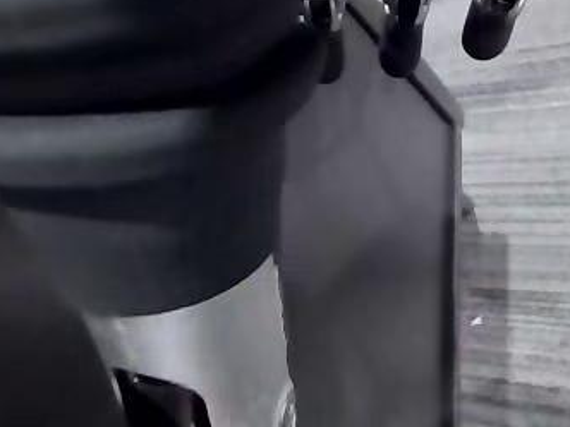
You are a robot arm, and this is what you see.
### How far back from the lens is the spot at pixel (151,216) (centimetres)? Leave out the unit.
4.6

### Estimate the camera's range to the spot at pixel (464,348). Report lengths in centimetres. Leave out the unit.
61.0

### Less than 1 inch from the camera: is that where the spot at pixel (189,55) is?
nope

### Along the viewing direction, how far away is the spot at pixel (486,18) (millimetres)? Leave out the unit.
146

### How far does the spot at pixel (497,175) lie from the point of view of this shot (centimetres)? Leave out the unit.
60.7

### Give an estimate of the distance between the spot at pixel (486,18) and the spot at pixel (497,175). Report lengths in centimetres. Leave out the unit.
50.1

